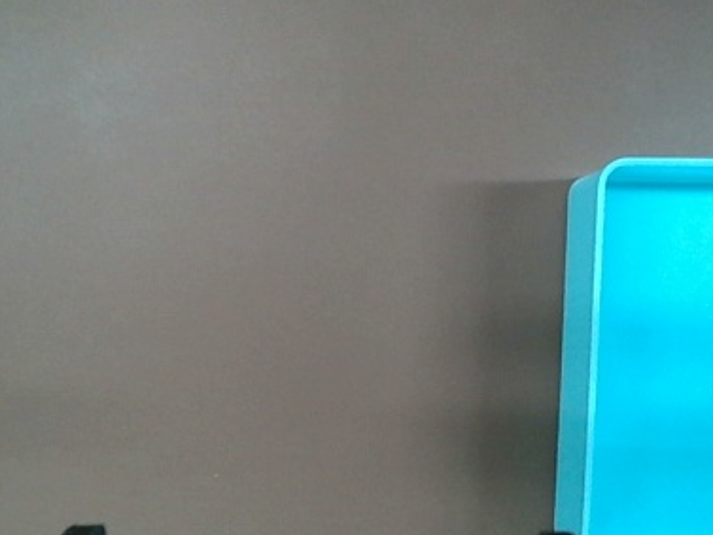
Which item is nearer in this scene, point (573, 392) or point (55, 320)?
point (573, 392)

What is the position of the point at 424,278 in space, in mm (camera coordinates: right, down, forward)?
(47, 8, 505)

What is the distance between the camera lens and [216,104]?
1.631 feet

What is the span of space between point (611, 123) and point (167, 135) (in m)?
0.300

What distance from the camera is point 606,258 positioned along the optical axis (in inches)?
19.66

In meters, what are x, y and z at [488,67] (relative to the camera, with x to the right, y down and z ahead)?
(0.089, -0.134, 0.489)

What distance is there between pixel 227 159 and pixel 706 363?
1.184ft

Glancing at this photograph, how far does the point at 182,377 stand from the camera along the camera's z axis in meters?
0.518

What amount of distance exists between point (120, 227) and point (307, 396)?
174 millimetres

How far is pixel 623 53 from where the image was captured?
0.485 meters

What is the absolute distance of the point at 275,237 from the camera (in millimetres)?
505

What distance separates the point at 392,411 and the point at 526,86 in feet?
0.792

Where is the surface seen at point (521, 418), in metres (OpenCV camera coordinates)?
(0.117, 0.107, 0.513)

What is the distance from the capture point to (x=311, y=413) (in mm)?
517

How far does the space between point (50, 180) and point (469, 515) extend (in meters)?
0.377

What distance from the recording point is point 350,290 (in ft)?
1.664

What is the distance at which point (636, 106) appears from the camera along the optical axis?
488mm

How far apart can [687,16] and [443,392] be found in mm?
302

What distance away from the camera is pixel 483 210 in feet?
1.636

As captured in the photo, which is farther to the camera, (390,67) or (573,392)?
(390,67)
